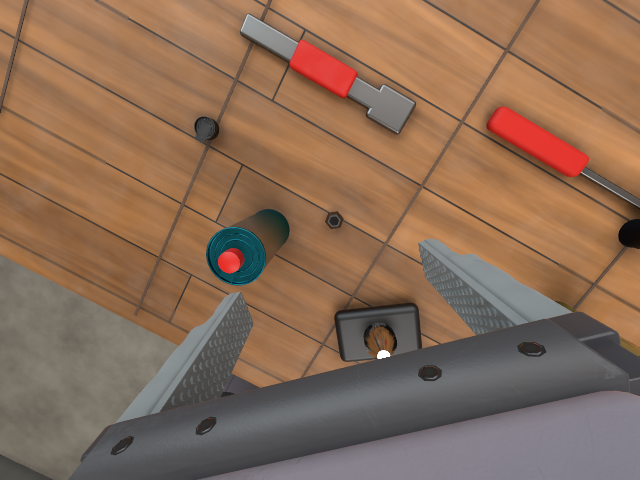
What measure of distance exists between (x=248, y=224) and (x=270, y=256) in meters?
0.039

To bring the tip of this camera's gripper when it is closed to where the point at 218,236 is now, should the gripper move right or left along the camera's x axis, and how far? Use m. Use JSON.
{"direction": "left", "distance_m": 0.104}

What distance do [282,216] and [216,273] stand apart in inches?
5.62

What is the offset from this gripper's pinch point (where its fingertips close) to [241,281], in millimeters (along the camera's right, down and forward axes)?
(-84, 13, 107)

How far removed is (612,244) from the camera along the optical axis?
0.393m

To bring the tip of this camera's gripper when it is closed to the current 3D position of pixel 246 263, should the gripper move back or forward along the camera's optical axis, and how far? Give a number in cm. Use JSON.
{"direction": "forward", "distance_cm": 10.3}

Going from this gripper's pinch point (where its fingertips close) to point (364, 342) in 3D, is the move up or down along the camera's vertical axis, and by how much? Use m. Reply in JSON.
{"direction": "down", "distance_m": 0.111}

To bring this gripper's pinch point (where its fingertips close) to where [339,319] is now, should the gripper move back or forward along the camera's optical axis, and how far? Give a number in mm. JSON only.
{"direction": "forward", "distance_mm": 235}

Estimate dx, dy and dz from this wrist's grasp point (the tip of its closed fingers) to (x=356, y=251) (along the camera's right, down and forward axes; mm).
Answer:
(43, -12, 233)

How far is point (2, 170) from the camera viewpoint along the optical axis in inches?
16.66

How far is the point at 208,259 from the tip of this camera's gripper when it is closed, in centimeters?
15.3

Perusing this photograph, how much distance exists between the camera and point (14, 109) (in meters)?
0.403

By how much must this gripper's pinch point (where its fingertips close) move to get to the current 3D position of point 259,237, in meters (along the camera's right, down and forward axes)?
(-0.065, -0.030, 0.100)

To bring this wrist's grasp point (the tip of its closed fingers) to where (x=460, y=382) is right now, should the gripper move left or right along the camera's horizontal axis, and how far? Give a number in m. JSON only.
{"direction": "right", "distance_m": 0.019}

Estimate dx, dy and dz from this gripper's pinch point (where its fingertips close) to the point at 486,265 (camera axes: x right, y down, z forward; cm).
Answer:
(6.1, -1.7, -6.1)

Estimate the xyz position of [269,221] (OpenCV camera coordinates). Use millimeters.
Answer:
(-59, -21, 346)

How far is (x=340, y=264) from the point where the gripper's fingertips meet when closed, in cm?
24.0

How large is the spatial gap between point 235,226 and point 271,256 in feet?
0.169

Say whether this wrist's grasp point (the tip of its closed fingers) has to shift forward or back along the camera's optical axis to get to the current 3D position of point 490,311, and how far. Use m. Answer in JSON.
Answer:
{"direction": "back", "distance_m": 0.084}

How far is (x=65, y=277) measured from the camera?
1.492ft
